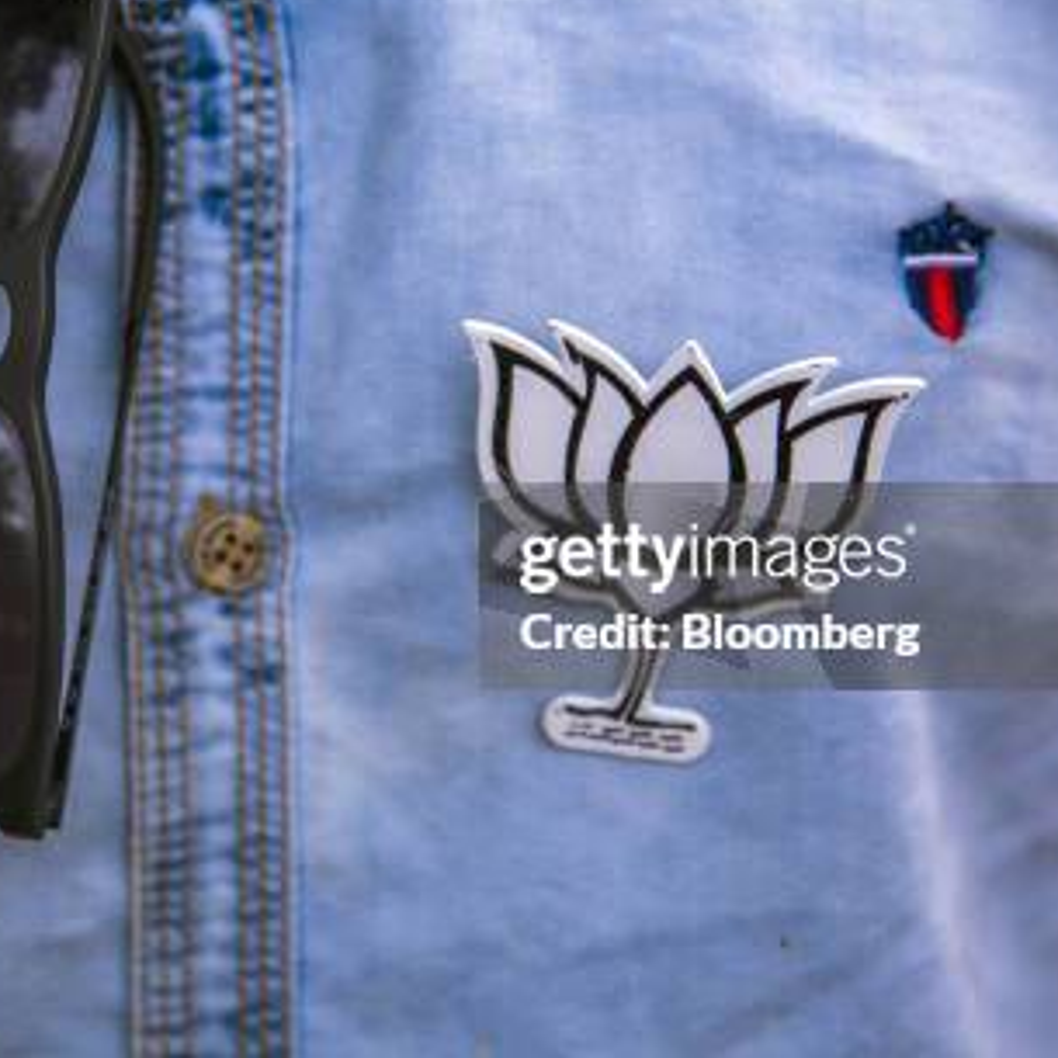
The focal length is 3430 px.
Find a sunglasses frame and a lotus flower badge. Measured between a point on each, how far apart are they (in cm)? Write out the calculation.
Sunglasses frame: pixel (15, 362), depth ~ 48.1 cm
Lotus flower badge: pixel (671, 487), depth ~ 49.5 cm
Offset in the image plane ~ 9.5 cm
Depth offset = 49.5 - 48.1 = 1.4 cm
Distance = sqrt(offset in the image plane**2 + depth offset**2) = sqrt(9.5**2 + 1.4**2) = 9.6 cm
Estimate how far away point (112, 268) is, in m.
0.511
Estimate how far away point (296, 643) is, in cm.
50.4
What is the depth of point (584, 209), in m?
0.495
